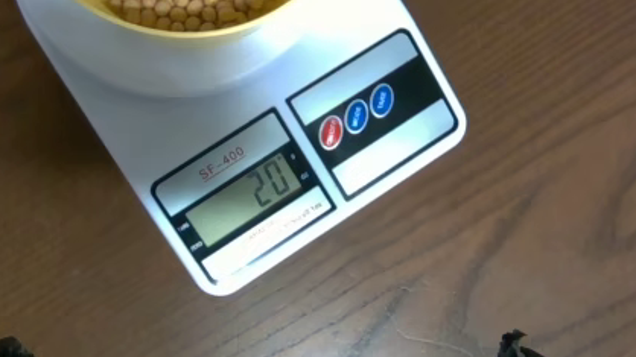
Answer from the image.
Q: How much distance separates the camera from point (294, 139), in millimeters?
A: approximately 228 millimeters
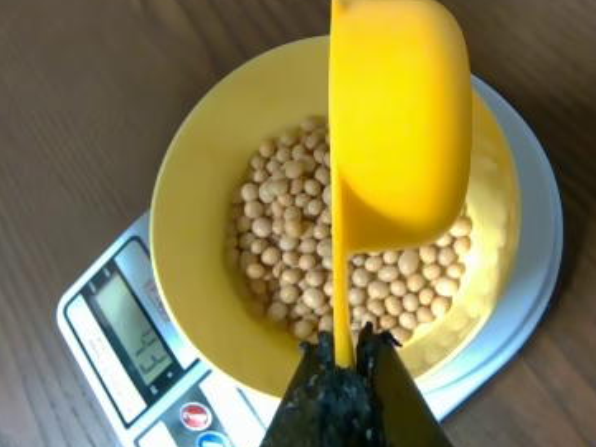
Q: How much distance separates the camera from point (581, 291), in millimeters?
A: approximately 212 millimeters
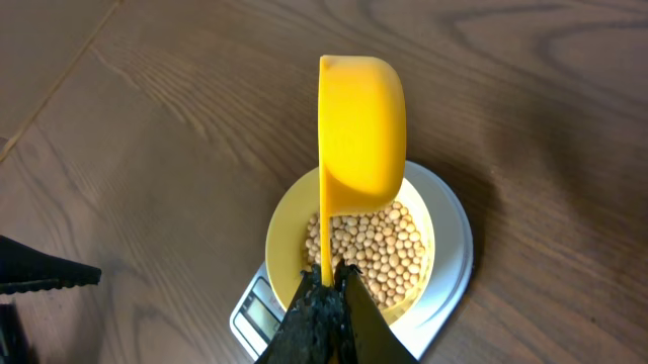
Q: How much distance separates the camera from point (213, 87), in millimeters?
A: approximately 468 millimeters
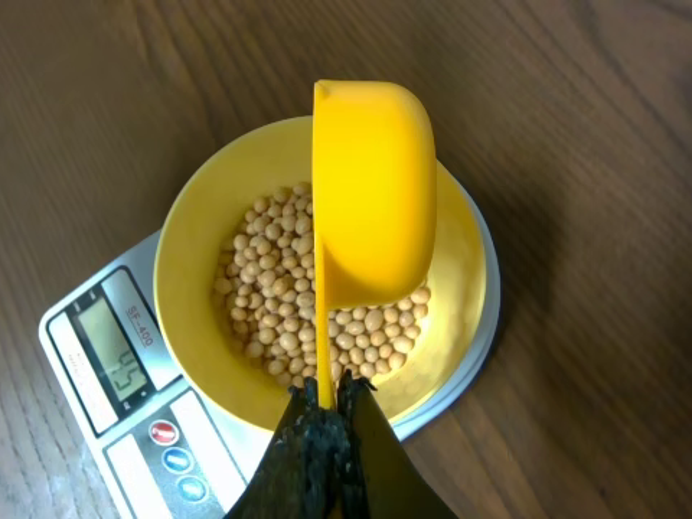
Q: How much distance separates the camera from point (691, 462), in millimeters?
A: approximately 220 millimeters
